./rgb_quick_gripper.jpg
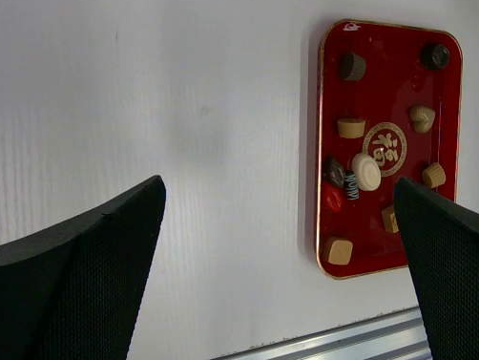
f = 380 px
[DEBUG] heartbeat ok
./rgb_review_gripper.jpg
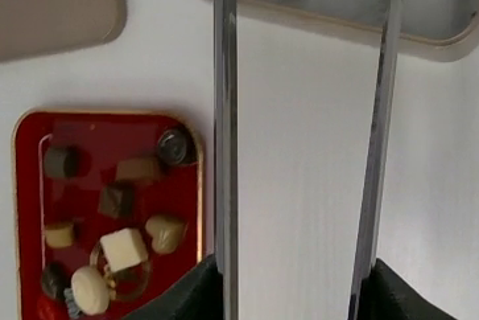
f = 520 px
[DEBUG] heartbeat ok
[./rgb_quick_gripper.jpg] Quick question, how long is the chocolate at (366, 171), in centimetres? 3.8 cm
